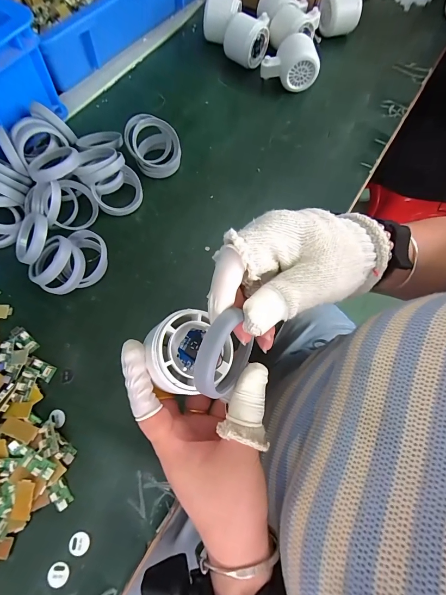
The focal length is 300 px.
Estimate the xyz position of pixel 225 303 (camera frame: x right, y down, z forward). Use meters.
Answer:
(0.001, 0.003, 0.185)

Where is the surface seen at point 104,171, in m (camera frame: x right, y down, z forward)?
(-0.142, -0.151, 0.363)

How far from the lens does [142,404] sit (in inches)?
8.10

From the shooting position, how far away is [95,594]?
0.824ft

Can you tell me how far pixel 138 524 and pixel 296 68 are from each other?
60.3 centimetres

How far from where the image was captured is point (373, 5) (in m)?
0.62

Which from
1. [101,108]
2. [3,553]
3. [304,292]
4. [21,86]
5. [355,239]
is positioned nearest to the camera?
[304,292]

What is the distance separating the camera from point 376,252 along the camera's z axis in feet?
0.72

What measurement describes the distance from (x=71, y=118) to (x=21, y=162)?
0.463ft

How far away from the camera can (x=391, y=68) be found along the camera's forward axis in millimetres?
533

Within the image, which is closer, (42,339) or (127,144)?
(42,339)

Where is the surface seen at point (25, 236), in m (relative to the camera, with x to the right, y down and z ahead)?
(-0.229, -0.070, 0.350)

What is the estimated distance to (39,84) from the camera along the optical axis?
38.6cm

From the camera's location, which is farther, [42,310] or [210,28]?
[210,28]

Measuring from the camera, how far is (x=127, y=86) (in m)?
0.48

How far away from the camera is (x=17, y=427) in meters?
0.29

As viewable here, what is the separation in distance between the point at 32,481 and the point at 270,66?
0.60 m

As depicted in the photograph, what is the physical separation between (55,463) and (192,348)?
191mm

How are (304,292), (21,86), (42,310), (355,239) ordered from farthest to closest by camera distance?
(21,86), (42,310), (355,239), (304,292)

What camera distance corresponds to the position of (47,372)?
0.30 m

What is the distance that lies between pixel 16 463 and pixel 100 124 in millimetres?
454

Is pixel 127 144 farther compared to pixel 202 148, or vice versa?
pixel 202 148

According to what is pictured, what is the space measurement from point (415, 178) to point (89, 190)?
72.6 centimetres
